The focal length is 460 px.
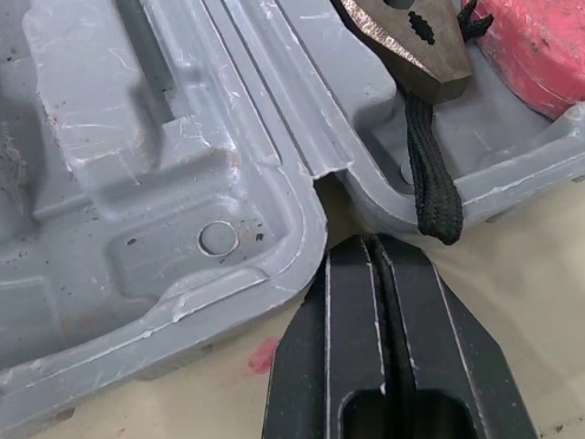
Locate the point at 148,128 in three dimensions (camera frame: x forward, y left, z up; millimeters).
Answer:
(97, 30, 19)

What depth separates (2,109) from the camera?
102 millimetres

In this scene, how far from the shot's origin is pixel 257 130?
93 millimetres

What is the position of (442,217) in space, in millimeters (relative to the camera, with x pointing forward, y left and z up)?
(80, -26, 0)

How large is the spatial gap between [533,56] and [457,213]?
5.0cm

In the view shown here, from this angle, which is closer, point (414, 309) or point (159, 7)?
point (414, 309)

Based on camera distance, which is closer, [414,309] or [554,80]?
[414,309]

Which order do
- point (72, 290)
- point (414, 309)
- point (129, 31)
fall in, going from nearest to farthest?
point (414, 309), point (72, 290), point (129, 31)

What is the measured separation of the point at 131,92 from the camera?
9.9cm

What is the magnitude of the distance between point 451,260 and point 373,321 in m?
0.037

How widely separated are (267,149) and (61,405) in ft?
0.179

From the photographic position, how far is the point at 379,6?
0.108 metres

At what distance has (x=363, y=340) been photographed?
0.209 ft

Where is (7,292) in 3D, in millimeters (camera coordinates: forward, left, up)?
(90, 54, -14)

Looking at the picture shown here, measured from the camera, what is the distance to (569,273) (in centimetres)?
9.5

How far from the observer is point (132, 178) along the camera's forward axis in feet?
0.307

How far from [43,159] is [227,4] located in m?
0.054

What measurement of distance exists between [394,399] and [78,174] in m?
0.071

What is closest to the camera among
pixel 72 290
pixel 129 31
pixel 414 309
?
pixel 414 309

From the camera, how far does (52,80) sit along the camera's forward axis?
98 millimetres

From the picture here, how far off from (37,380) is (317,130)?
0.212ft

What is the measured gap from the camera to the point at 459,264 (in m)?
0.096
